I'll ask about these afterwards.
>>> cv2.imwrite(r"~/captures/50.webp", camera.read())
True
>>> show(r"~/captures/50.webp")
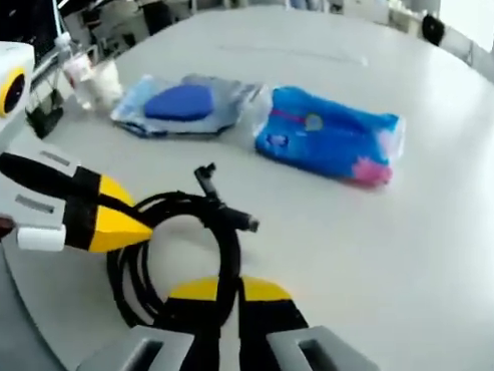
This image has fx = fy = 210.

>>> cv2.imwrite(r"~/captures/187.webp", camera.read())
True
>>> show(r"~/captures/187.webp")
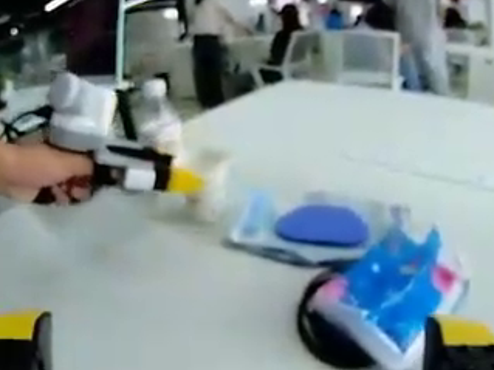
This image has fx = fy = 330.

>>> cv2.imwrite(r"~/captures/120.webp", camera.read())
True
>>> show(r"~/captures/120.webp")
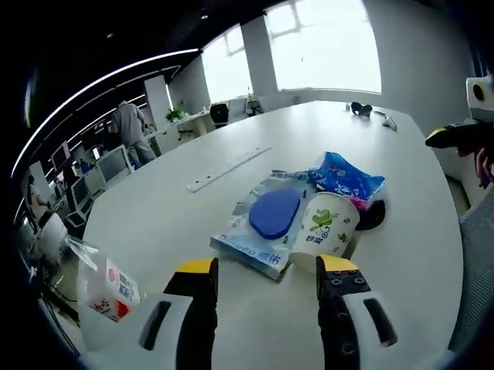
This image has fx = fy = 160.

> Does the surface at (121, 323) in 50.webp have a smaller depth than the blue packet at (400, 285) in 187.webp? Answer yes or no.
Yes.
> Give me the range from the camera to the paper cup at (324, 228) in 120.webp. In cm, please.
15.5 centimeters.
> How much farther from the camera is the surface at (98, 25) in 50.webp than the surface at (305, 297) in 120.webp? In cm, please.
248.5 centimeters.
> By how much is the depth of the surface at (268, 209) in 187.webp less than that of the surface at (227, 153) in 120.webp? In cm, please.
12.4 centimeters.
